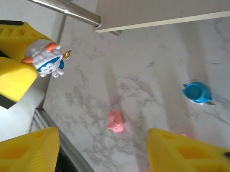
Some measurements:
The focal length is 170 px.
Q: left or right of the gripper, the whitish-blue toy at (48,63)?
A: Left.
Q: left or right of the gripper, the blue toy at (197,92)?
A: Right.
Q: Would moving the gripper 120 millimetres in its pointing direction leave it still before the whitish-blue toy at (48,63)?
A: No.
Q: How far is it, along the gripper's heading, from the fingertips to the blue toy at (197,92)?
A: 111 millimetres.
